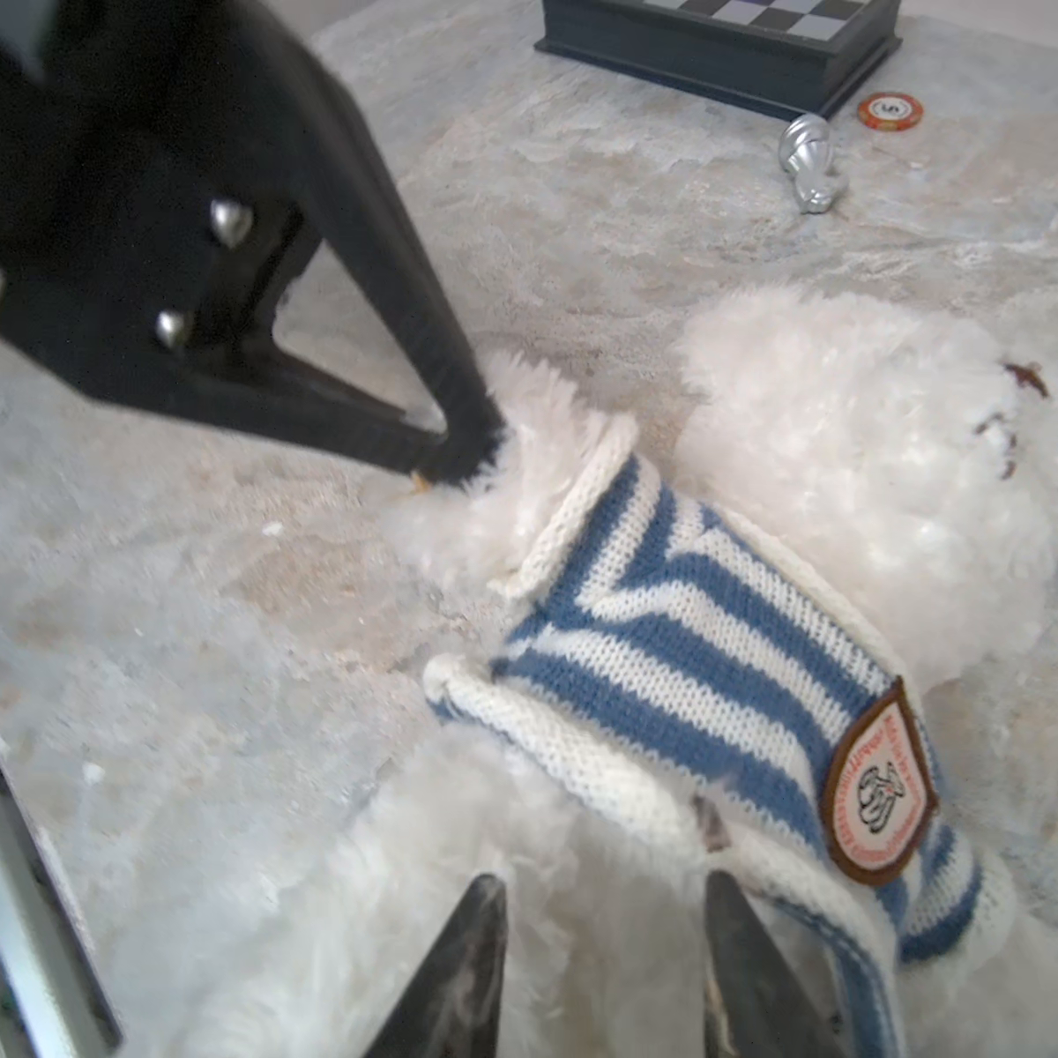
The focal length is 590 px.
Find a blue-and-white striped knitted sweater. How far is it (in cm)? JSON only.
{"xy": [670, 641], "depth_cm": 12.2}
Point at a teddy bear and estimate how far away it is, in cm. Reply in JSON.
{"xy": [747, 597], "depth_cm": 13.2}
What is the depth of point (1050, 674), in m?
0.213
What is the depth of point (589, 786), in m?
0.103
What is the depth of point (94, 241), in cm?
9.7
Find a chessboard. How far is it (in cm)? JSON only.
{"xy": [776, 56], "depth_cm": 37.9}
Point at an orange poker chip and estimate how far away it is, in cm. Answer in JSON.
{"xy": [888, 112], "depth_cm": 38.6}
